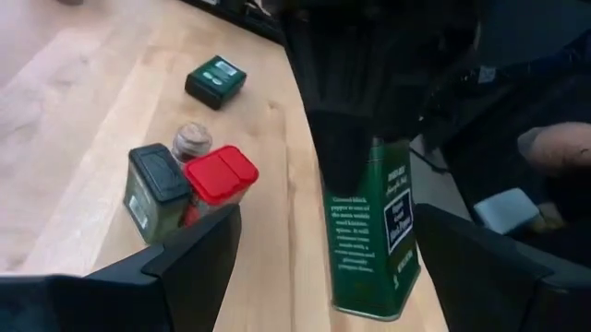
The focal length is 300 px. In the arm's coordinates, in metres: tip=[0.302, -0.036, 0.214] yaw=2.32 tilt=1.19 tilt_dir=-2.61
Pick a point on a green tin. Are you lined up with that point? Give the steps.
Green tin: pixel (372, 241)
Going straight down, the gripper lands: below the picture
Gap right in the picture ≈ 0.027 m
Gap up in the picture ≈ 0.002 m
Picture right, in the arm's axes = (cos(yaw), sin(yaw)) = (cos(2.32), sin(2.32)) = (-0.681, 0.732)
Picture up, in the arm's axes = (-sin(yaw), cos(yaw)) = (-0.732, -0.681)
Move = gap right · picture right + gap up · picture up = 0.027 · (-0.681, 0.732) + 0.002 · (-0.732, -0.681) = (-0.020, 0.018) m
Target = tip + move = (0.302, -0.036) + (-0.020, 0.018) = (0.282, -0.018) m
Distance to move = √((-0.020)² + 0.018²) = 0.027 m
Lined up (within 0.02 m)? 0.027 ≥ 0.02, so no
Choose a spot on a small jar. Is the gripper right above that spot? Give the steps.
Small jar: pixel (191, 143)
Going straight down, the gripper lands: below the picture
Gap right in the picture ≈ -0.057 m
Gap up in the picture ≈ 0.176 m
Picture right, in the arm's axes = (cos(yaw), sin(yaw)) = (cos(2.32), sin(2.32)) = (-0.681, 0.732)
Picture up, in the arm's axes = (-sin(yaw), cos(yaw)) = (-0.732, -0.681)
Move = gap right · picture right + gap up · picture up = -0.057 · (-0.681, 0.732) + 0.176 · (-0.732, -0.681) = (-0.090, -0.162) m
Target = tip + move = (0.302, -0.036) + (-0.090, -0.162) = (0.212, -0.198) m
Distance to move = √((-0.090)² + (-0.162)²) = 0.185 m
Lined up (within 0.02 m)? 0.185 ≥ 0.02, so no
